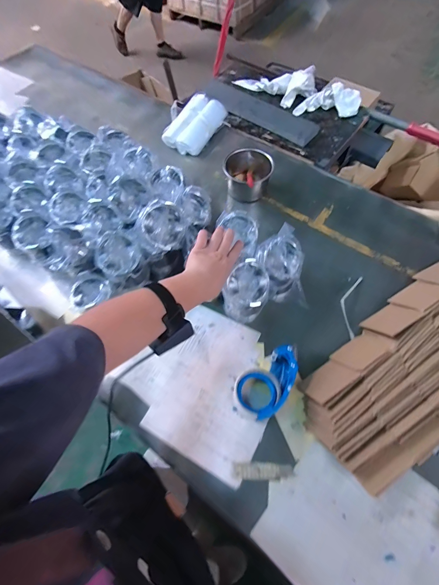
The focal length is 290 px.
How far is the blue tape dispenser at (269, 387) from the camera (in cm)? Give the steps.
Opposite edges: (236, 401), (296, 354)
Physical size: about 14.6 cm
Size in pixels = sqrt((296 - 236)^2 + (401 - 354)^2) = 76 px
Distance from the camera = focal length * physical size / size in pixels = 290 * 14.6 / 76 = 55.7 cm
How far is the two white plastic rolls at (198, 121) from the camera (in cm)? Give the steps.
Opposite edges: (216, 99), (177, 151)
Physical size: about 21.0 cm
Size in pixels = sqrt((216 - 177)^2 + (151 - 99)^2) = 65 px
Distance from the camera = focal length * physical size / size in pixels = 290 * 21.0 / 65 = 93.7 cm
